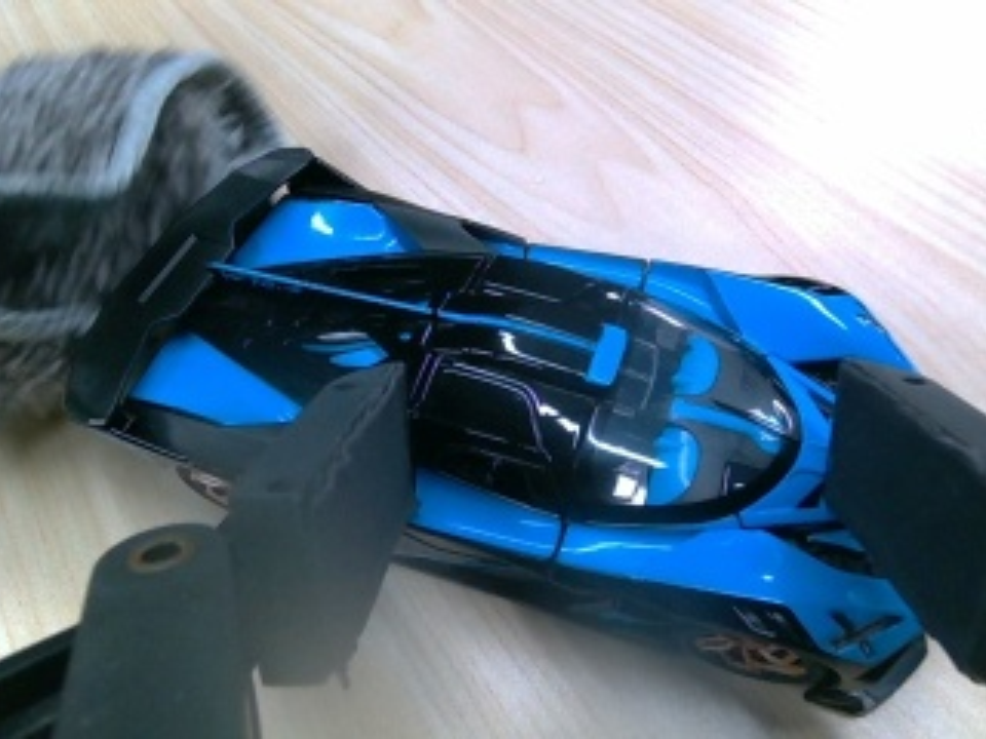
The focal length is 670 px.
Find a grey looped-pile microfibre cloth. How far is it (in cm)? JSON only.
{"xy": [69, 146], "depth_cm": 11.7}
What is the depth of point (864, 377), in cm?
8.3
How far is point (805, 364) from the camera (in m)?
0.12
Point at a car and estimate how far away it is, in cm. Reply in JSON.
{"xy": [620, 377], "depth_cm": 10.4}
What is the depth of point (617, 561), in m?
0.10
